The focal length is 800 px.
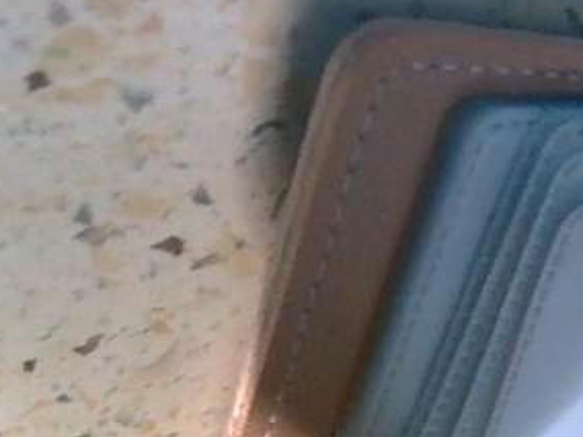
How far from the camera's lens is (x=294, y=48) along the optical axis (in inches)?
2.52

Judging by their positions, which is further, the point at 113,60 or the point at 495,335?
the point at 495,335

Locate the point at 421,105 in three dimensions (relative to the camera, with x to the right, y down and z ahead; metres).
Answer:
(0.011, -0.009, 0.066)

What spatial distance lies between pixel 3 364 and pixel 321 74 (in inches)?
1.38

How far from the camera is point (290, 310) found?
0.239ft

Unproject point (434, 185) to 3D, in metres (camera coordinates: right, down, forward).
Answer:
(0.013, -0.003, 0.070)

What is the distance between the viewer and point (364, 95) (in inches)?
2.53

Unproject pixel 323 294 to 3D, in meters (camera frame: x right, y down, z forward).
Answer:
(0.003, 0.007, 0.073)

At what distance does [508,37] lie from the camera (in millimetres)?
68

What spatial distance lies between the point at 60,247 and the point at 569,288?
0.050 metres

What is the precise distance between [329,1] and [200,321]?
3.1 cm

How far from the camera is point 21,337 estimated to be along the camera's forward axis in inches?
2.60

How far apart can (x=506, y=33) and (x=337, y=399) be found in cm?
3.9

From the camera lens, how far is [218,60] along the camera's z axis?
6.1cm

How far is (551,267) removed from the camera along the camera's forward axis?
0.078 m

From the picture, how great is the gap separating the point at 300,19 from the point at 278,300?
0.082ft

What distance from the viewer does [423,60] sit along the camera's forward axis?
65 mm

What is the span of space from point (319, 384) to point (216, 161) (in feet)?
0.084

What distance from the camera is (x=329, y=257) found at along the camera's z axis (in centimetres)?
7.1

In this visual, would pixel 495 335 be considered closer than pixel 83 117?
No
